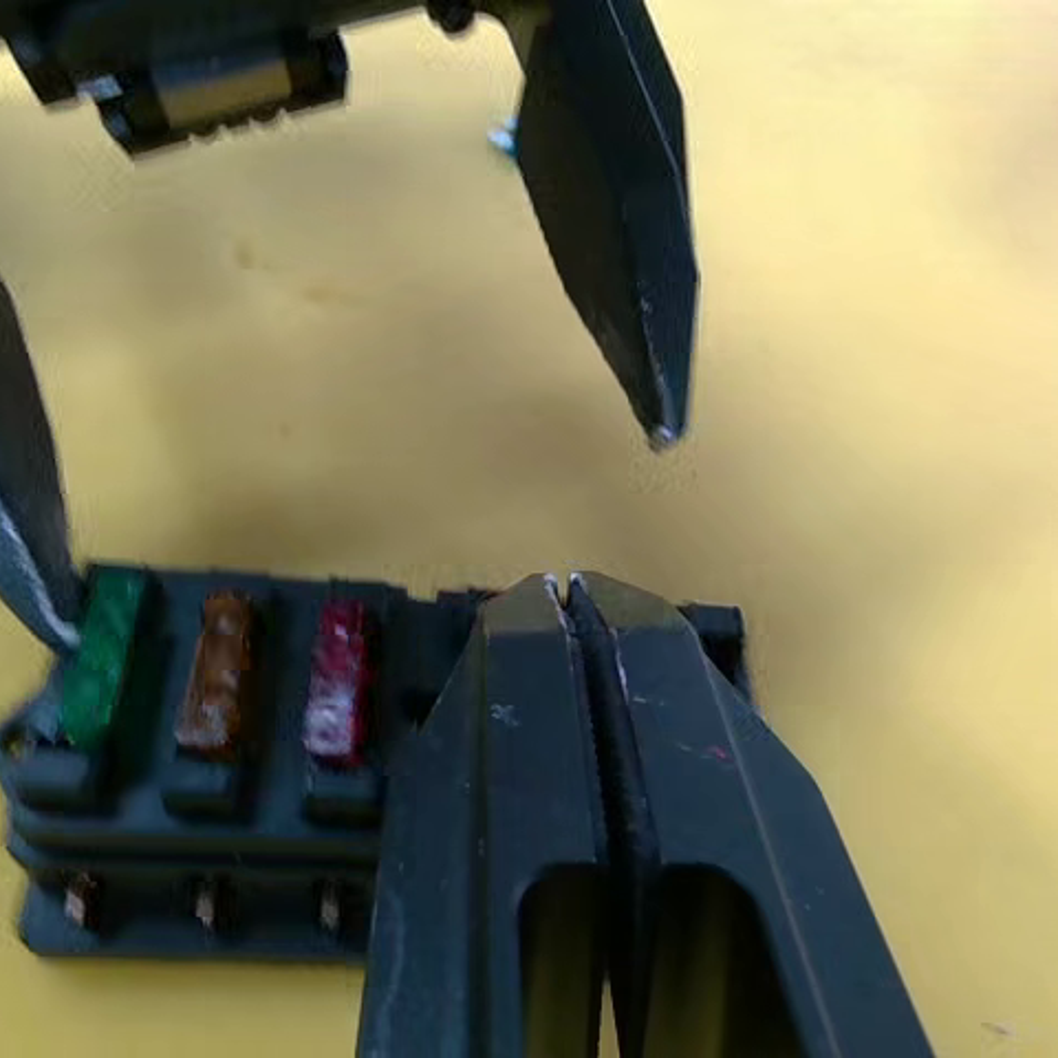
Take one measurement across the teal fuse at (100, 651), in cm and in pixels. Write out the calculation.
Real size ≈ 2.3 cm
Opposite edges: (77, 746), (121, 568)
Apparent size = √((121 - 77)² + (746 - 568)²) = 183 px
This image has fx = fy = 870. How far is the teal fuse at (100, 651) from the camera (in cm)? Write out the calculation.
Depth = focal length × real size / apparent size = 870 × 2.3 / 183 = 10.9 cm
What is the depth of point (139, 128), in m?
0.120
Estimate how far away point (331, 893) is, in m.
0.108
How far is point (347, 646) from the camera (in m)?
0.108
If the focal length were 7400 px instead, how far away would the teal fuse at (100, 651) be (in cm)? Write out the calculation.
Depth = focal length × real size / apparent size = 7400 × 2.3 / 183 = 93.0 cm
